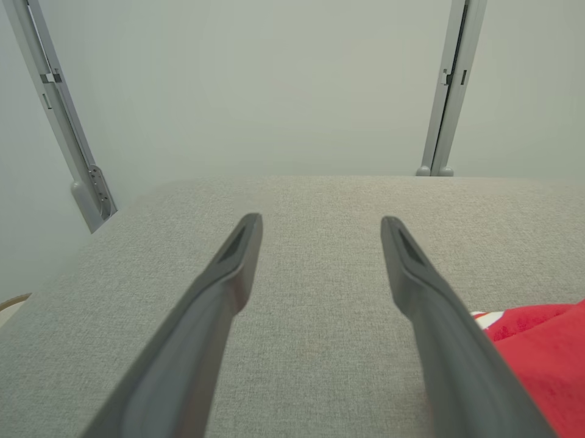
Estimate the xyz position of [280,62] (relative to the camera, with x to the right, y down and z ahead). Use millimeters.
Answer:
(-29, -386, 715)

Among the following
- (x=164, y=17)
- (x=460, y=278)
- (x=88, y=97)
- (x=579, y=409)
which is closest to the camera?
(x=579, y=409)

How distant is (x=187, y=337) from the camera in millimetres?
65

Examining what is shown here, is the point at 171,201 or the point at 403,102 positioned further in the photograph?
the point at 403,102

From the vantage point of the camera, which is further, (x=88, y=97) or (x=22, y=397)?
(x=88, y=97)

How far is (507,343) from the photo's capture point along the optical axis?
0.189 meters

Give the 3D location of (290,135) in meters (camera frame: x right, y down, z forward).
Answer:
(-0.003, -0.231, 0.815)

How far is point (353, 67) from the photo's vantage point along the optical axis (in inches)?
27.88

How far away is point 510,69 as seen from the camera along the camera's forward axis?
67.2cm

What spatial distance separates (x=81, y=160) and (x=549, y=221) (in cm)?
106.7

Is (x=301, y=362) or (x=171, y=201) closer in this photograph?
(x=301, y=362)

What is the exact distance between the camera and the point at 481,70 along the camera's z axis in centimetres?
68.2

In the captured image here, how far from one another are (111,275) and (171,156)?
619 mm

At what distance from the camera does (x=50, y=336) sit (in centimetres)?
26.9

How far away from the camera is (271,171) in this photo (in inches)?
34.45

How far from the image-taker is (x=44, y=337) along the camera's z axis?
267mm

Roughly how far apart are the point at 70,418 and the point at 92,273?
0.161 m

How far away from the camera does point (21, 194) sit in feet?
2.080

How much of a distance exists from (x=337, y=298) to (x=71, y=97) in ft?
2.991

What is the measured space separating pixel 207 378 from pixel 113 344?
0.780 ft

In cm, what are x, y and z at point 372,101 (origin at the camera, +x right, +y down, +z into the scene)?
(20.7, -30.7, 74.8)

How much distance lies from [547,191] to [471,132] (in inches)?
15.82

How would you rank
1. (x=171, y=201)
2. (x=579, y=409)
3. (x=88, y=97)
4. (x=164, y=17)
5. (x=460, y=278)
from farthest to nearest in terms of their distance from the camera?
(x=88, y=97) > (x=164, y=17) > (x=171, y=201) > (x=460, y=278) > (x=579, y=409)
